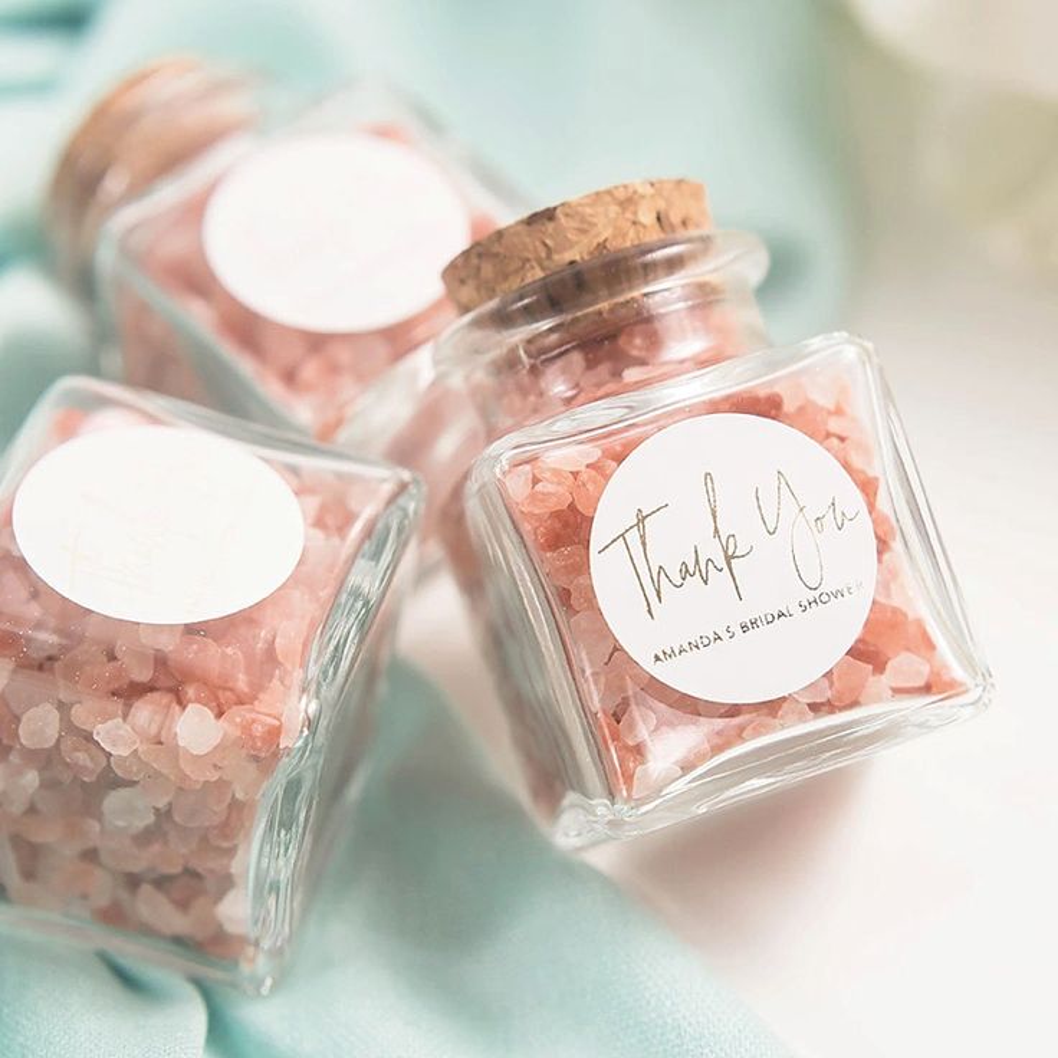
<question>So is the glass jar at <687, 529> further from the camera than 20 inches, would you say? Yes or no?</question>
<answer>No.</answer>
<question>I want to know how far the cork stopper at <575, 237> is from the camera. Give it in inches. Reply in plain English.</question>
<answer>About 9.6 inches from the camera.</answer>
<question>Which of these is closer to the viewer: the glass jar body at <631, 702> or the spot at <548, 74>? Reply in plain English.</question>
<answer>The glass jar body at <631, 702>.</answer>
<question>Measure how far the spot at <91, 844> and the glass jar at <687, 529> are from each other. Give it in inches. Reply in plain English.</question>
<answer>Around 3.1 inches, point to point.</answer>
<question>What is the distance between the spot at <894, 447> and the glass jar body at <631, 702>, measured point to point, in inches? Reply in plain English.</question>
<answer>Looks like 1.7 inches.</answer>
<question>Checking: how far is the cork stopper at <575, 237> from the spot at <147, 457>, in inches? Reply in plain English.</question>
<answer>2.3 inches or so.</answer>
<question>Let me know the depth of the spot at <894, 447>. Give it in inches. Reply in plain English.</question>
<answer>Looks like 9.7 inches.</answer>
